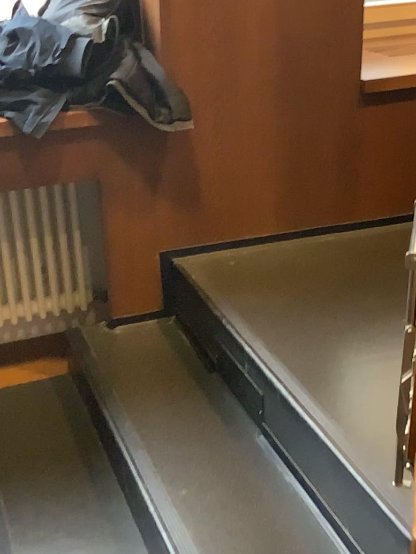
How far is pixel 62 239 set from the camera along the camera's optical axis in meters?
2.66

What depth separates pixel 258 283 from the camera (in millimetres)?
2356

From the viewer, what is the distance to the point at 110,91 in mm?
2225

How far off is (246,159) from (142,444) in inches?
35.6

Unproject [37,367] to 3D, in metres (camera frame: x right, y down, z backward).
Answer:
(-0.54, 0.29, -2.73)

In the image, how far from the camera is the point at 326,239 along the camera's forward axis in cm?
265

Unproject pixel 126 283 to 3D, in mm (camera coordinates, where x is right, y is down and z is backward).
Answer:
(-239, 20, -2501)

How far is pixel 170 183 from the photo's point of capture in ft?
7.89

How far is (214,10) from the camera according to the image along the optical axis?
2.26 meters

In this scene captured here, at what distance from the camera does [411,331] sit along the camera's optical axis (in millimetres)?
1123

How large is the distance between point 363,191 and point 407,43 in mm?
759

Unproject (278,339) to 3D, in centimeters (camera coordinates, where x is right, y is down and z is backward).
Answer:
(17, 15, -205)

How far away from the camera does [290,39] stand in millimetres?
2350

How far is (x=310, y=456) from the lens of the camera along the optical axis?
5.55 ft
